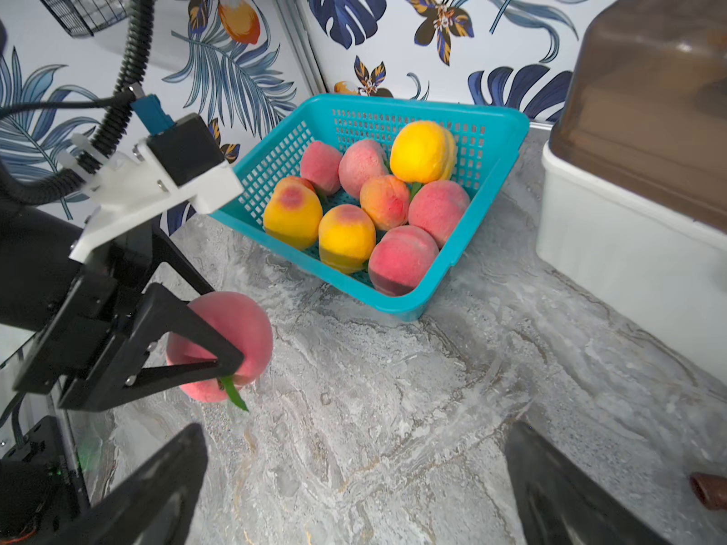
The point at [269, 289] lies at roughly 443 mm from the camera.
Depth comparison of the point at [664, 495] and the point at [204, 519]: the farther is the point at [204, 519].
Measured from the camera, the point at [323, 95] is 489 mm away.
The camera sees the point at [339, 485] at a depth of 283 mm.
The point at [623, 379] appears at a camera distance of 266 mm.
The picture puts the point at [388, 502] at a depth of 267 mm.
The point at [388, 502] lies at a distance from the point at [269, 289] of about 288 mm.
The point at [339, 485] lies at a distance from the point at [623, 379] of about 264 mm.
